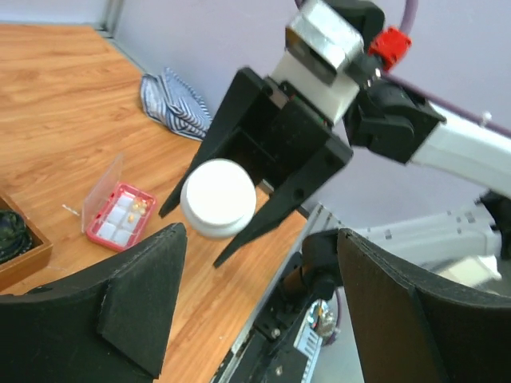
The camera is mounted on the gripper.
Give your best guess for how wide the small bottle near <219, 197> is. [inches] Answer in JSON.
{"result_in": 2}
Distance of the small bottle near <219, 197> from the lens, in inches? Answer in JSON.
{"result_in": 7}
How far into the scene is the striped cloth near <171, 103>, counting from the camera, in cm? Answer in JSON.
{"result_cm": 67}
